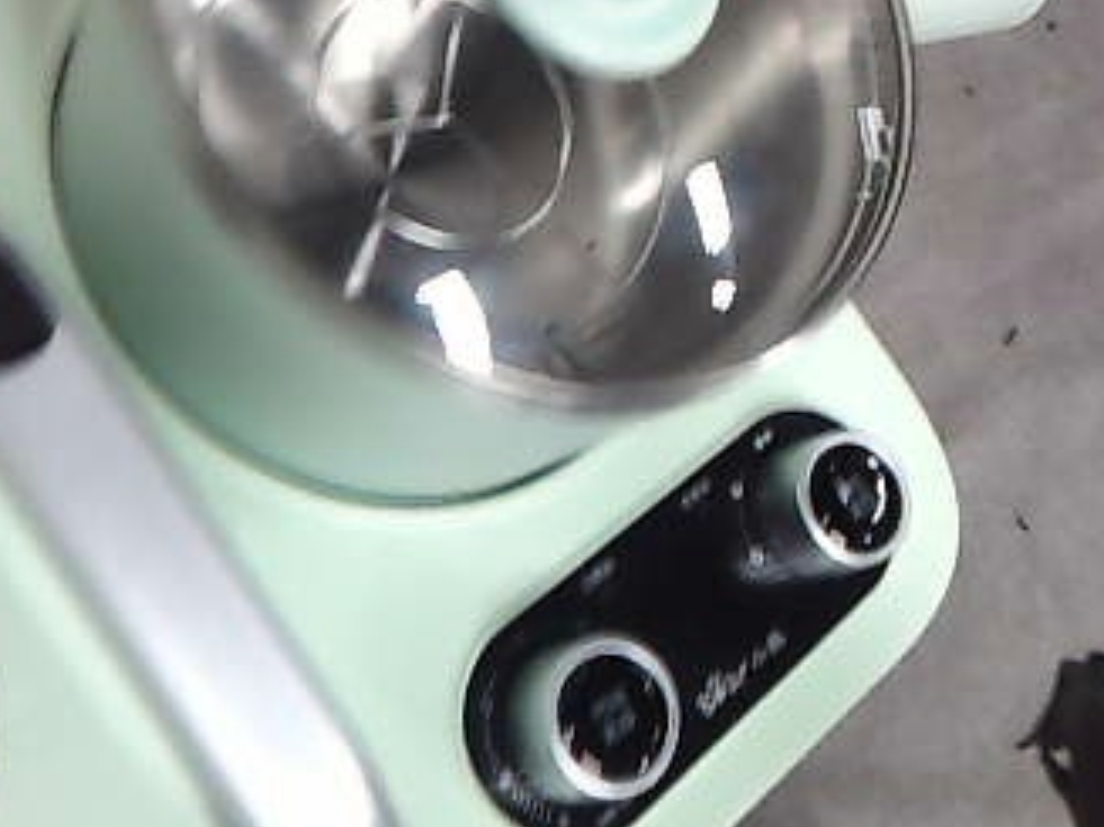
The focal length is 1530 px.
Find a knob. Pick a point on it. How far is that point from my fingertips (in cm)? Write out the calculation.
Where the fingertips would meet: pixel (533, 711), depth ≈ 12.3 cm
Knob: pixel (599, 710), depth ≈ 31.9 cm
Ahead = object depth − fingertip depth = 31.9 − 12.3 = 19.6 cm
Right of the fingertips ≈ 1.5 cm
Down from the fingertips ≈ 4.7 cm
Total distance = √(ahead² + right² + down²) = √(19.6² + 1.5² + 4.7²) = 20.2 cm
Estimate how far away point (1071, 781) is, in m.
0.119
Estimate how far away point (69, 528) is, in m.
0.239
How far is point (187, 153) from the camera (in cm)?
24.4
